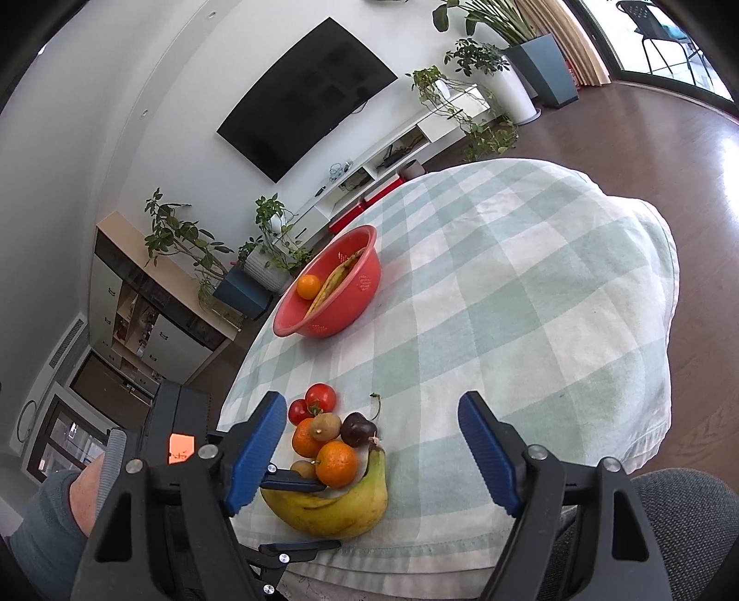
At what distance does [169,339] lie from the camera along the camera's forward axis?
321.8cm

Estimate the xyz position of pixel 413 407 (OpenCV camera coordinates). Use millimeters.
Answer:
(33, 68, 213)

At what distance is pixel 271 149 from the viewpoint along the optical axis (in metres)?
1.909

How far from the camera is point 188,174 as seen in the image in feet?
6.602

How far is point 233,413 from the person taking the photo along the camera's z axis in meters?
0.451

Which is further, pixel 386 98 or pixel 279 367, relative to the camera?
pixel 386 98

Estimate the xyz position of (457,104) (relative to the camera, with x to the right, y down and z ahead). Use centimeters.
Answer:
(57.4, -142.1, 139.7)

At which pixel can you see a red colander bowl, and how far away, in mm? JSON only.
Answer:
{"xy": [360, 296], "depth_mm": 331}

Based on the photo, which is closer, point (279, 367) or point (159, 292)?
point (279, 367)

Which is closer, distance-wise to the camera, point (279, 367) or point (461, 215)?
point (461, 215)

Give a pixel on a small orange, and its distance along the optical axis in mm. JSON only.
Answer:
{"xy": [308, 287], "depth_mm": 422}

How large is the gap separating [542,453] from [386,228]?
46.3 cm

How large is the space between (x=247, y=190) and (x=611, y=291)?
2662 mm

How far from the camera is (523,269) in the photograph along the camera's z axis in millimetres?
210

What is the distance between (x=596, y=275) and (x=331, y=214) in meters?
2.228

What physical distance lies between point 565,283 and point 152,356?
4.993 m

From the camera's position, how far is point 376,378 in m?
0.263

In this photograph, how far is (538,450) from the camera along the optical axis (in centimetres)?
6.9

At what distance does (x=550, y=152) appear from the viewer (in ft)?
3.499
